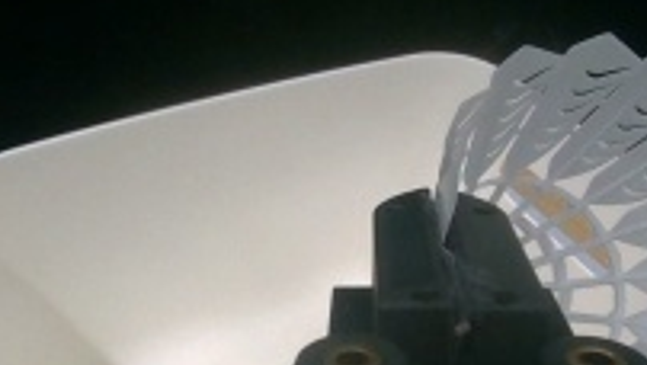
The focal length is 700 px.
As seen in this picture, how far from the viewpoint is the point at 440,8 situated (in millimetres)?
1513

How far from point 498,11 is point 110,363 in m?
1.35

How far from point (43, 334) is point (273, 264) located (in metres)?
0.12

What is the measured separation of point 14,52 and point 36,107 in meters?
0.11

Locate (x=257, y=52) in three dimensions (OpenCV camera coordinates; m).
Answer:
(-0.127, -0.255, 1.402)

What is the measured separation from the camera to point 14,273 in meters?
0.30

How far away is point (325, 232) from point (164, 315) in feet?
0.31

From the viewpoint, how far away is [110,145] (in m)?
0.29

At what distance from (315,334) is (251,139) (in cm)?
12.6

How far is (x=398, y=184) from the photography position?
0.39 m

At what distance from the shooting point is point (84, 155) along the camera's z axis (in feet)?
0.94

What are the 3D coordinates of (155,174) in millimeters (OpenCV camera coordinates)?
(-73, -3, 309)

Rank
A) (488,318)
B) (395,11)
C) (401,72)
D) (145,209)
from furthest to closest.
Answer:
(395,11)
(401,72)
(145,209)
(488,318)

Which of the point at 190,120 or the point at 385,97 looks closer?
the point at 190,120

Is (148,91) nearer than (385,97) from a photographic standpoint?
No

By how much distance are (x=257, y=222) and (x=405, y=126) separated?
0.09m

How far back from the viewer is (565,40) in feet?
4.85

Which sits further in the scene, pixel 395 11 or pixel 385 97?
pixel 395 11

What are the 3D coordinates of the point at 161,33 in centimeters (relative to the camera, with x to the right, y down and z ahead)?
(-29.0, -26.8, 129.1)

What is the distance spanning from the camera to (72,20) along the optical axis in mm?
1201

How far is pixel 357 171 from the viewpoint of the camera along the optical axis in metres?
0.37

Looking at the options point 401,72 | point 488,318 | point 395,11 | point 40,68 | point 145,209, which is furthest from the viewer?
point 395,11

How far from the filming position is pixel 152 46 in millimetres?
1297
